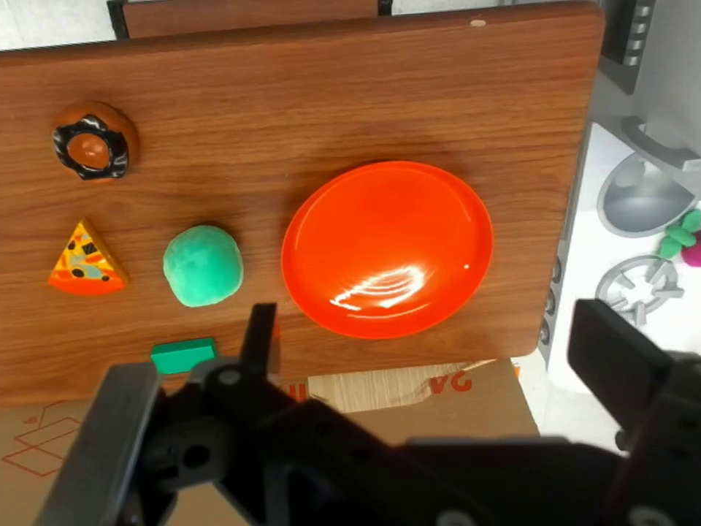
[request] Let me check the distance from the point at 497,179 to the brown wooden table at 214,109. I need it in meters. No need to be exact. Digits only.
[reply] 0.23
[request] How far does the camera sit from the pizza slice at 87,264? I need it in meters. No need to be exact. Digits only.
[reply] 0.44
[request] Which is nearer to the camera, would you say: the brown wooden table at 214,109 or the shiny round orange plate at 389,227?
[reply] brown wooden table
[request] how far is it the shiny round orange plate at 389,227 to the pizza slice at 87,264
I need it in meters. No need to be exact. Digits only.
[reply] 0.26
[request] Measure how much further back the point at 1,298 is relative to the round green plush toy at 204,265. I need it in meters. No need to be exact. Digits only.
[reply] 0.06
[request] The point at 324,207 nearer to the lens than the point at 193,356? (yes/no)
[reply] Yes
